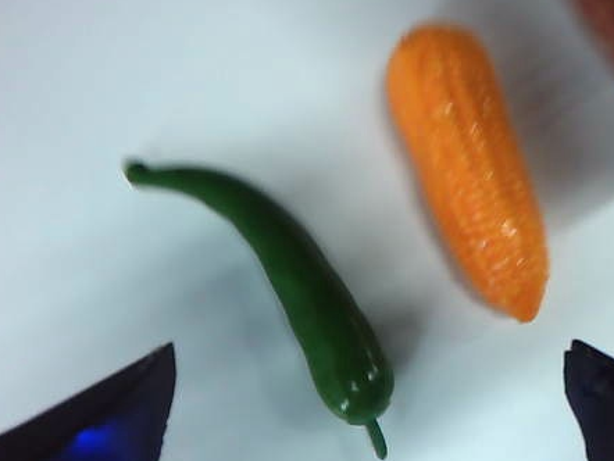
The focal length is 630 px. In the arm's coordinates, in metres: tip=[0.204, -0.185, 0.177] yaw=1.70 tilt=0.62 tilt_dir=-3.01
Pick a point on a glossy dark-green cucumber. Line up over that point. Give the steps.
Glossy dark-green cucumber: pixel (286, 283)
Where the gripper would land: (373, 384)
Error right in the image ≈ -0.036 m
Error up in the image ≈ 0.041 m
Image right, in the arm's axes = (cos(yaw), sin(yaw)) = (cos(1.70), sin(1.70)) = (-0.129, 0.992)
Image up, in the arm's axes = (-sin(yaw), cos(yaw)) = (-0.992, -0.129)
Move = error right * image right + error up * image up = -0.036 * (-0.129, 0.992) + 0.041 * (-0.992, -0.129) = (-0.036, -0.041) m
New position = tip + move = (0.204, -0.185) + (-0.036, -0.041) = (0.168, -0.226) m
Length of the move = sqrt((-0.036)^2 + (-0.041)^2) = 0.055 m
Lined up already (within 0.02 m)? 0.055 >= 0.02, so no
